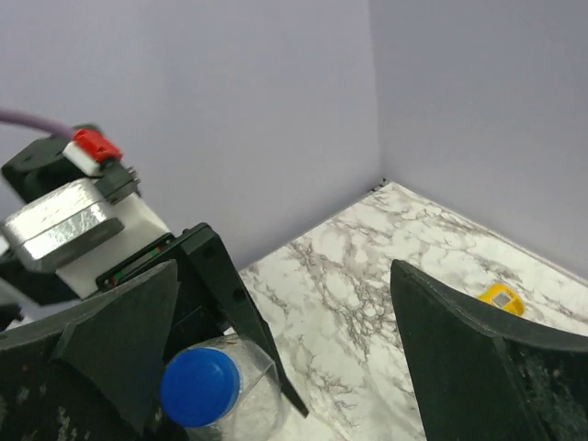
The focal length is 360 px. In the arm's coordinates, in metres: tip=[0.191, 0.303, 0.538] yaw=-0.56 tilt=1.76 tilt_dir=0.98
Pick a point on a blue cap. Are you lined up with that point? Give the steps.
Blue cap: pixel (200, 383)
Going straight down, the gripper lands: below the picture
Gap right in the picture ≈ -0.043 m
Gap up in the picture ≈ -0.028 m (as if seen from straight overhead; perspective puts the point's pixel above the landing spot)
Picture right, in the arm's axes = (cos(yaw), sin(yaw)) = (cos(-0.56), sin(-0.56)) = (0.847, -0.531)
Picture up, in the arm's axes = (-sin(yaw), cos(yaw)) = (0.531, 0.847)
Move = gap right × picture right + gap up × picture up = -0.043 × (0.847, -0.531) + (-0.028) × (0.531, 0.847) = (-0.051, -0.001) m
Goal = tip + move = (0.191, 0.303) + (-0.051, -0.001) = (0.140, 0.302) m
Distance to move = √((-0.051)² + (-0.001)²) = 0.051 m
Lined up (within 0.02 m)? 0.051 ≥ 0.02, so no
